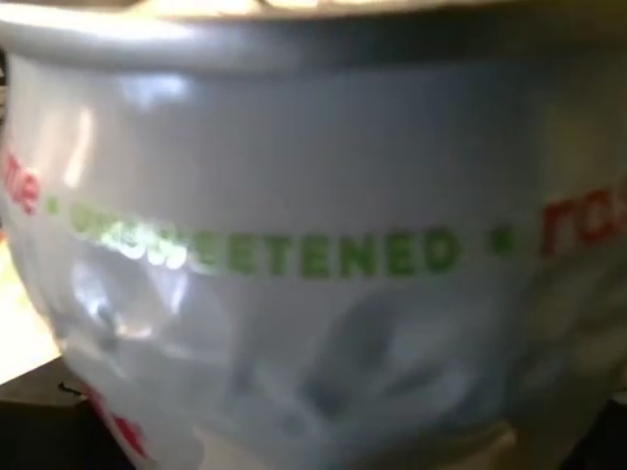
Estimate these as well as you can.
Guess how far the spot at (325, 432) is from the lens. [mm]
49mm
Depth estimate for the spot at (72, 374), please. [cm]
6.0cm
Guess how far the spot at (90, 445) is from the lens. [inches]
2.1in
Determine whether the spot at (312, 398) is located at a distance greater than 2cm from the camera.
Yes
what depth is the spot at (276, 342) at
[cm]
4.9cm
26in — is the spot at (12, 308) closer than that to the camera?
Yes
